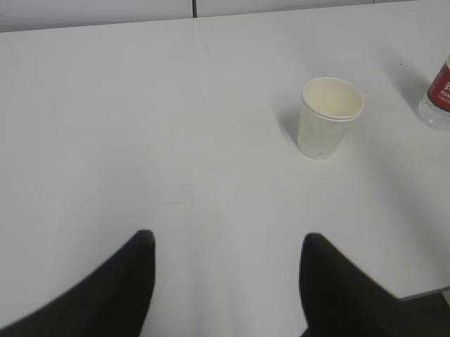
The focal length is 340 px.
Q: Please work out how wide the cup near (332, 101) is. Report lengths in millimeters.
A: roughly 56 mm
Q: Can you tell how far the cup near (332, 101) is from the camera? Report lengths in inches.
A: roughly 15.9 in
